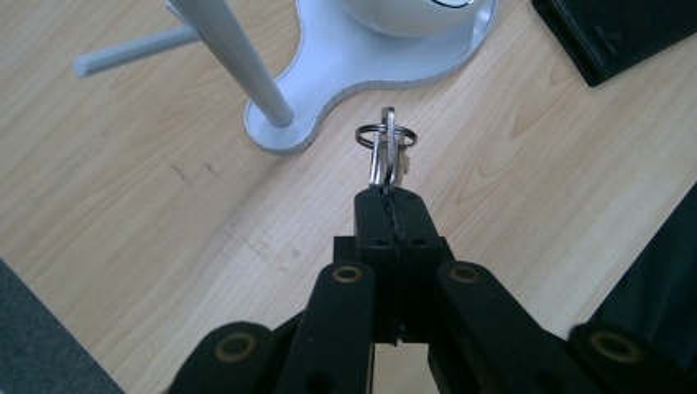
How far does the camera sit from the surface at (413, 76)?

About 11.2 inches.

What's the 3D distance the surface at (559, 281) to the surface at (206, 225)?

About 10.9 inches.

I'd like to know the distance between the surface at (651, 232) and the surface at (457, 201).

About 5.8 inches.

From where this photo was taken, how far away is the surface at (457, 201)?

About 11.0 inches.

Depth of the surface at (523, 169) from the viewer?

About 11.1 inches.

